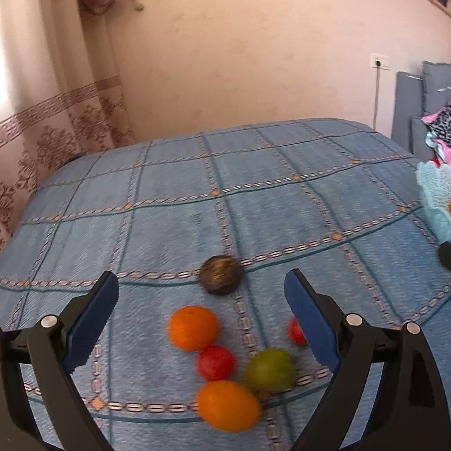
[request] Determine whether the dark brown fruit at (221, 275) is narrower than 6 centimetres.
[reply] yes
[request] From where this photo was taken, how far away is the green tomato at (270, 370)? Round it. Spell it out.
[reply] twelve centimetres
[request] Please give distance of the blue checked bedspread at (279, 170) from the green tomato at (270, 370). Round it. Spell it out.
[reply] thirty centimetres
